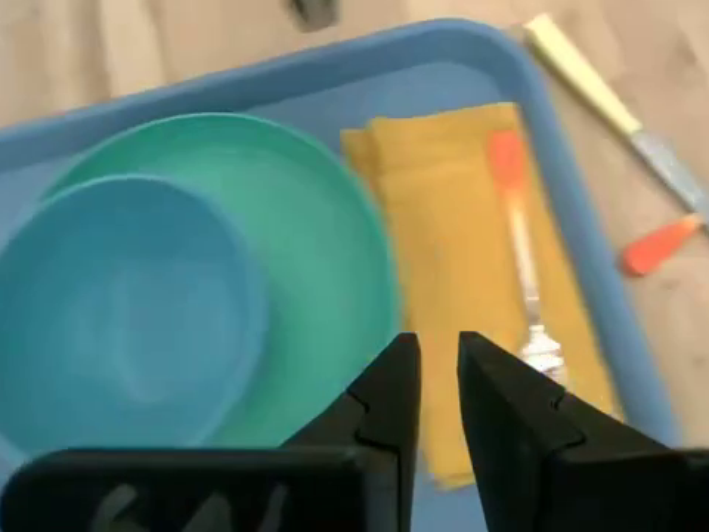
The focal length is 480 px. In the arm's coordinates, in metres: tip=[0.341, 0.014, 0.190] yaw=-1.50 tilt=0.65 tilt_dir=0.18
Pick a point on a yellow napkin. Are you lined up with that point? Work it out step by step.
Yellow napkin: at (454, 281)
Going straight down, the gripper lands at: (433, 385)
Gap right in the picture ~ 0.015 m
Gap up in the picture ~ 0.064 m
Picture right, in the arm's axes = (cos(yaw), sin(yaw)) = (cos(-1.50), sin(-1.50)) = (0.071, -0.997)
Picture up, in the arm's axes = (-sin(yaw), cos(yaw)) = (0.997, 0.071)
Move = gap right * picture right + gap up * picture up = 0.015 * (0.071, -0.997) + 0.064 * (0.997, 0.071) = (0.065, -0.010) m
Goal = tip + move = (0.341, 0.014) + (0.065, -0.010) = (0.406, 0.004) m
Length of the move = sqrt(0.065**2 + (-0.010)**2) = 0.066 m
Lined up (within 0.02 m)? 0.066 >= 0.02, so no
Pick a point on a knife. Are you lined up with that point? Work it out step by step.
Knife: at (624, 120)
Going straight down, the gripper lands at: (433, 385)
Gap right in the picture ~ 0.137 m
Gap up in the picture ~ 0.179 m
Picture right, in the arm's axes = (cos(yaw), sin(yaw)) = (cos(-1.50), sin(-1.50)) = (0.071, -0.997)
Picture up, in the arm's axes = (-sin(yaw), cos(yaw)) = (0.997, 0.071)
Move = gap right * picture right + gap up * picture up = 0.137 * (0.071, -0.997) + 0.179 * (0.997, 0.071) = (0.188, -0.124) m
Goal = tip + move = (0.341, 0.014) + (0.188, -0.124) = (0.529, -0.110) m
Length of the move = sqrt(0.188**2 + (-0.124)**2) = 0.225 m
Lined up (within 0.02 m)? 0.225 >= 0.02, so no
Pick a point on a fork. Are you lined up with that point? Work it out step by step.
Fork: at (520, 253)
Going straight down, the gripper lands at: (433, 385)
Gap right in the picture ~ 0.057 m
Gap up in the picture ~ 0.081 m
Picture right, in the arm's axes = (cos(yaw), sin(yaw)) = (cos(-1.50), sin(-1.50)) = (0.071, -0.997)
Picture up, in the arm's axes = (-sin(yaw), cos(yaw)) = (0.997, 0.071)
Move = gap right * picture right + gap up * picture up = 0.057 * (0.071, -0.997) + 0.081 * (0.997, 0.071) = (0.085, -0.051) m
Goal = tip + move = (0.341, 0.014) + (0.085, -0.051) = (0.426, -0.037) m
Length of the move = sqrt(0.085**2 + (-0.051)**2) = 0.099 m
Lined up (within 0.02 m)? 0.099 >= 0.02, so no
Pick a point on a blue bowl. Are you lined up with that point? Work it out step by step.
Blue bowl: at (107, 309)
Going straight down, the gripper lands at: (433, 385)
Gap right in the picture ~ -0.192 m
Gap up in the picture ~ 0.042 m
Picture right, in the arm's axes = (cos(yaw), sin(yaw)) = (cos(-1.50), sin(-1.50)) = (0.071, -0.997)
Picture up, in the arm's axes = (-sin(yaw), cos(yaw)) = (0.997, 0.071)
Move = gap right * picture right + gap up * picture up = -0.192 * (0.071, -0.997) + 0.042 * (0.997, 0.071) = (0.028, 0.194) m
Goal = tip + move = (0.341, 0.014) + (0.028, 0.194) = (0.369, 0.208) m
Length of the move = sqrt(0.028**2 + 0.194**2) = 0.196 m
Lined up (within 0.02 m)? 0.196 >= 0.02, so no
